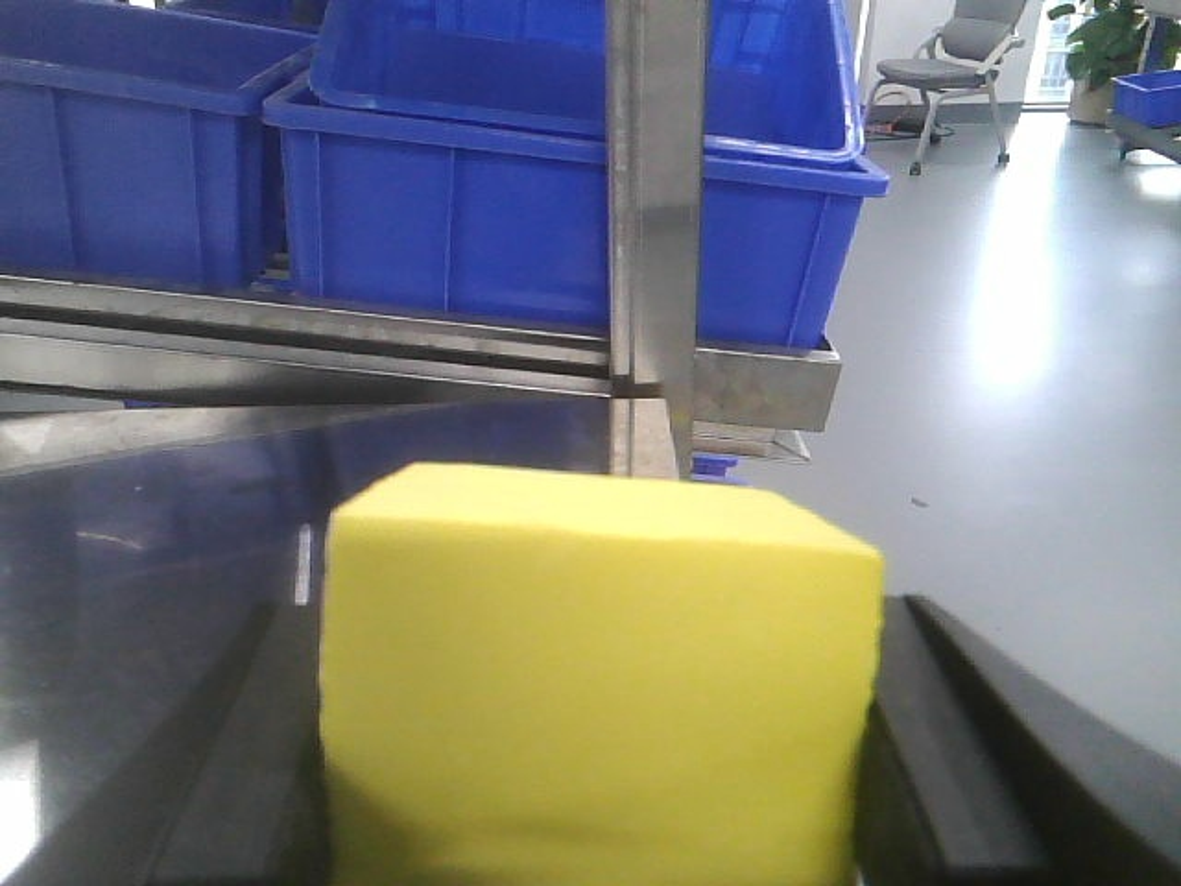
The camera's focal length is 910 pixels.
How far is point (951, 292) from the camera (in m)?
2.774
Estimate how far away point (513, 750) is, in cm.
8.7
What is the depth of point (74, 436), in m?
0.649
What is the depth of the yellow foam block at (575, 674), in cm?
8.7
